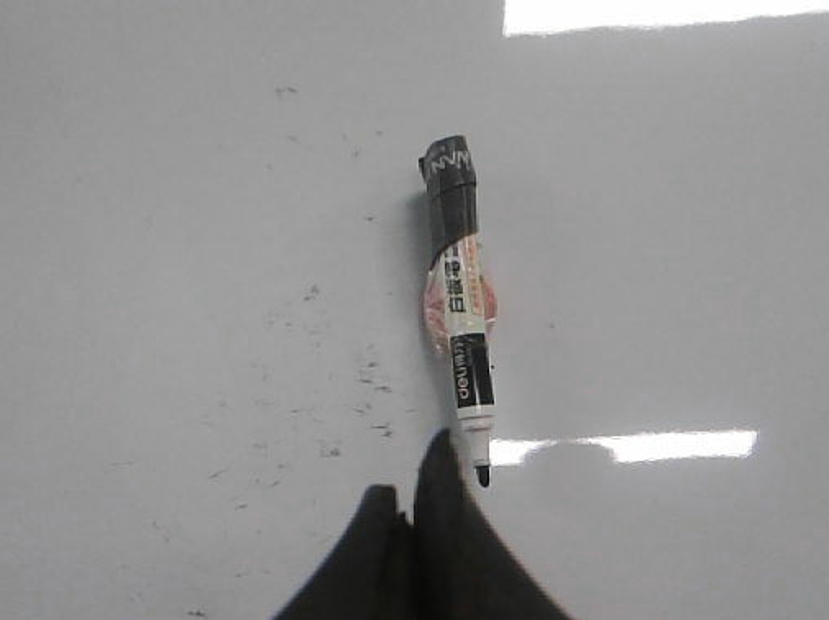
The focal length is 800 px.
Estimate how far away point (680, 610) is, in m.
0.318
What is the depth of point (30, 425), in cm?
33.1
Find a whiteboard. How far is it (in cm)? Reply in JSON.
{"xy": [109, 246], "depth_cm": 34.3}
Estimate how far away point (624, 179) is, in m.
0.347
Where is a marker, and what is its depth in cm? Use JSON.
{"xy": [455, 314], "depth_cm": 31.2}
